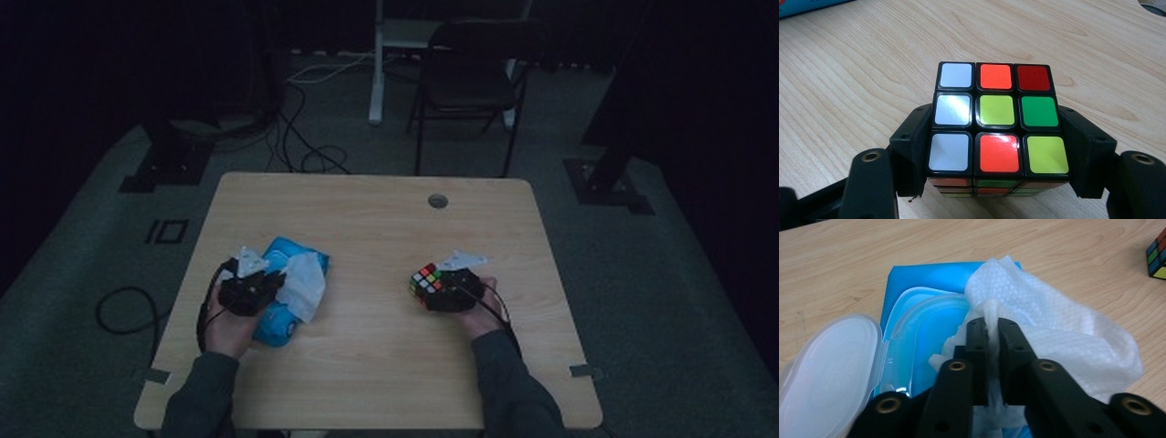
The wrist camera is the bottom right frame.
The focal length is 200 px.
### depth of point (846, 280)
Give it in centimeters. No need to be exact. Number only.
25

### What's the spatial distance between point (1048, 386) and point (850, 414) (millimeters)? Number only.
158

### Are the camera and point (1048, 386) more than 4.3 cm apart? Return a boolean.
True

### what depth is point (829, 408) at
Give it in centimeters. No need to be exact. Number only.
16

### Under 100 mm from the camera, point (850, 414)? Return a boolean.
False

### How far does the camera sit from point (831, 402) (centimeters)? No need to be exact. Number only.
16

